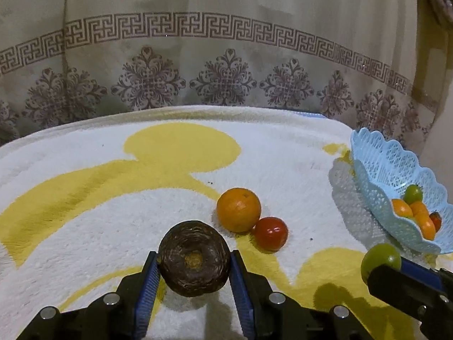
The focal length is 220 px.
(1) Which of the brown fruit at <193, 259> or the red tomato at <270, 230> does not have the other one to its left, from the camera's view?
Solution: The brown fruit.
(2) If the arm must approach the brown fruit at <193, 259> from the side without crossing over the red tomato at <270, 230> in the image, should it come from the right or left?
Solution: Left.
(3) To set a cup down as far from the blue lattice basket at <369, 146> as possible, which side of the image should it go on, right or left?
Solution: Left.
